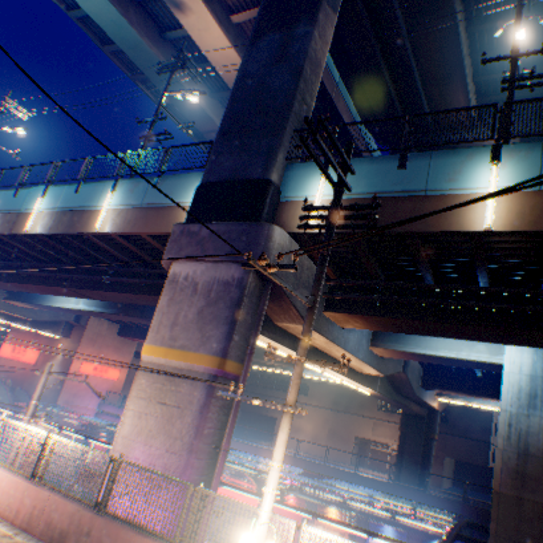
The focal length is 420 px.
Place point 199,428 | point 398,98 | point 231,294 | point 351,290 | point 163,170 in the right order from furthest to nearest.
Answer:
1. point 398,98
2. point 163,170
3. point 351,290
4. point 231,294
5. point 199,428

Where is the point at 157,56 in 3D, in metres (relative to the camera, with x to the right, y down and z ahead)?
(-6.90, -13.30, 28.03)

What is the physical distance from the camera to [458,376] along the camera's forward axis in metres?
27.2

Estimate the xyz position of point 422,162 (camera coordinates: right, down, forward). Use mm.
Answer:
(4337, -3073, 11777)

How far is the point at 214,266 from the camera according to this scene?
525 inches

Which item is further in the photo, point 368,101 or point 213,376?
point 368,101

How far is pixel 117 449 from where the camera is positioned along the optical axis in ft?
41.1

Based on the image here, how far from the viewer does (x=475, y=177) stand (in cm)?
1076

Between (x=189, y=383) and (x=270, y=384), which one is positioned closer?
(x=189, y=383)

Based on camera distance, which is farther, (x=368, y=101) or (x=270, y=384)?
(x=270, y=384)

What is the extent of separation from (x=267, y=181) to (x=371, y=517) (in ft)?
80.9

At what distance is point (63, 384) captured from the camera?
1650 inches

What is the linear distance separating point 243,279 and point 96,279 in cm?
1284

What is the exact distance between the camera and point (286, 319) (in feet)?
48.8

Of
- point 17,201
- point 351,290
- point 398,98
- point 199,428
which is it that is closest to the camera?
point 199,428

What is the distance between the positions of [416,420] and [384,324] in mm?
25805

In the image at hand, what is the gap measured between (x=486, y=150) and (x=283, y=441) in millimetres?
9028

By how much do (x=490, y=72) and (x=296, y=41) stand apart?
1573cm

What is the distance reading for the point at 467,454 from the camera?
43.0 metres

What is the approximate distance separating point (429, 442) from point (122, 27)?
125 ft

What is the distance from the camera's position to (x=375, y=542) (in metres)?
26.5

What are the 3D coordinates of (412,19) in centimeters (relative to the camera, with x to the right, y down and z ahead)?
(731, -1290, 2163)

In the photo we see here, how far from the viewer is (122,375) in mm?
46799
